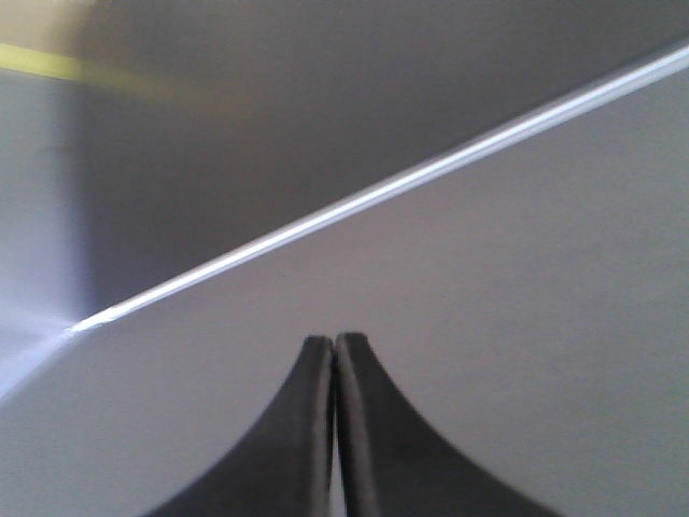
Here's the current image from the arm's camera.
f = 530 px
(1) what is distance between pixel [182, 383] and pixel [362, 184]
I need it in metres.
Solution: 0.306 metres.
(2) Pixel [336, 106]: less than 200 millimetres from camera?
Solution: No.
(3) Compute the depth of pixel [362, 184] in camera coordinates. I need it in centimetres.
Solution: 53.9 centimetres.
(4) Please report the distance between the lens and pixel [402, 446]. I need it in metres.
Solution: 0.071 metres.
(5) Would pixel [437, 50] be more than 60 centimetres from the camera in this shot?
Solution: No.
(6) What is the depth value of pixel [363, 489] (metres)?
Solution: 0.061 metres.
